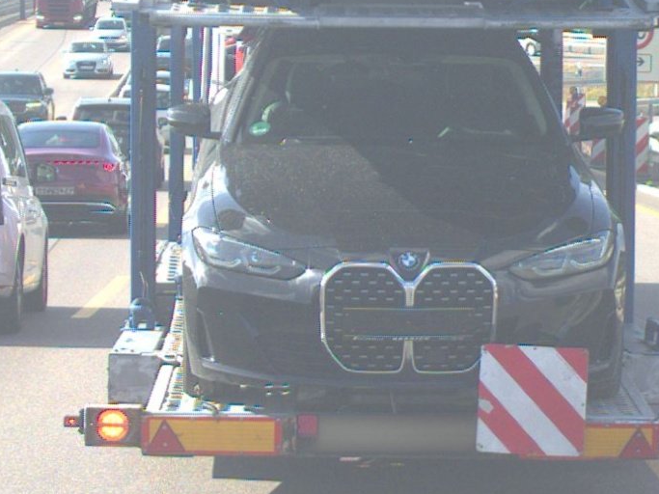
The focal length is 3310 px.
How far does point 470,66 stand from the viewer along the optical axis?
14.9 meters

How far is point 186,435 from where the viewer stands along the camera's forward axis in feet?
42.7

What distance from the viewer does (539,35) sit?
13724 millimetres

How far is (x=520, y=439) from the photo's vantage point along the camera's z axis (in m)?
12.9

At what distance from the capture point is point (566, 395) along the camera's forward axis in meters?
12.9

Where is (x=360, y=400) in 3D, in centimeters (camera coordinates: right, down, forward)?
(14, 68, 1469)

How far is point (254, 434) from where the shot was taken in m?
13.1

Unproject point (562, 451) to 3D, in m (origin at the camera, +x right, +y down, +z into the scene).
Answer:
(0.91, 0.79, 12.89)

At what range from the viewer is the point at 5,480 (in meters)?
14.7

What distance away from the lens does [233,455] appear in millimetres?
13058

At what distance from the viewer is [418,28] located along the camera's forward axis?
45.2 feet

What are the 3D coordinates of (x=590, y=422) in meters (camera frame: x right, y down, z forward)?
(1.01, 0.67, 12.79)
